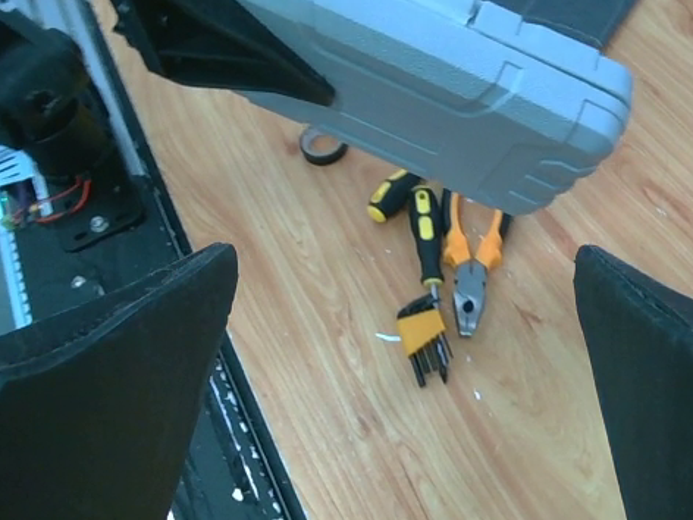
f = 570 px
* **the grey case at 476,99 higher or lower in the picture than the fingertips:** higher
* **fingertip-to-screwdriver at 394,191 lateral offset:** left 21 mm
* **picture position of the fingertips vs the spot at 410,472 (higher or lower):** higher
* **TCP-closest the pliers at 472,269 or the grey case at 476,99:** the grey case
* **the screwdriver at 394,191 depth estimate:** 473 mm
